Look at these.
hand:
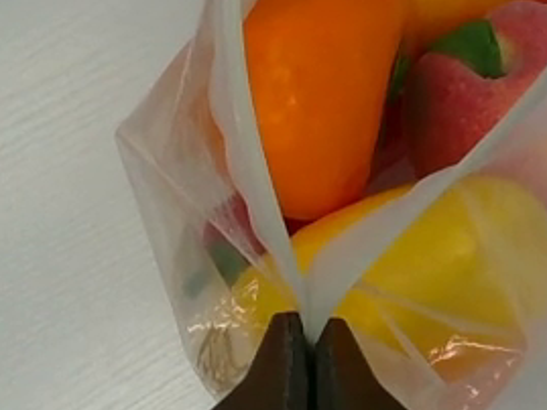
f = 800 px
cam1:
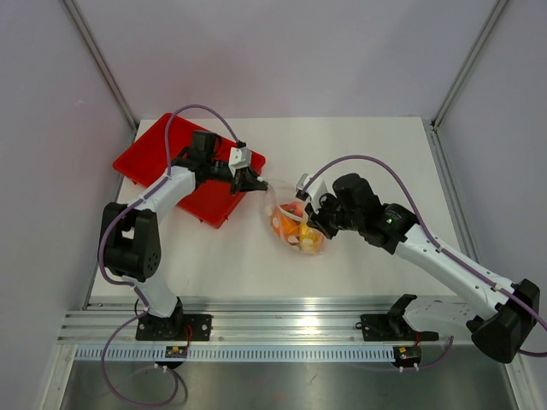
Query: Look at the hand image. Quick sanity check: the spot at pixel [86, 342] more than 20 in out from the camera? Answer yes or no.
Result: No
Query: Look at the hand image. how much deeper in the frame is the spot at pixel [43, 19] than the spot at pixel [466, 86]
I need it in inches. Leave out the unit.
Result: 3.3
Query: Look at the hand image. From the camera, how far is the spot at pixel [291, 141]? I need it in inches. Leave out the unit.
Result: 8.9
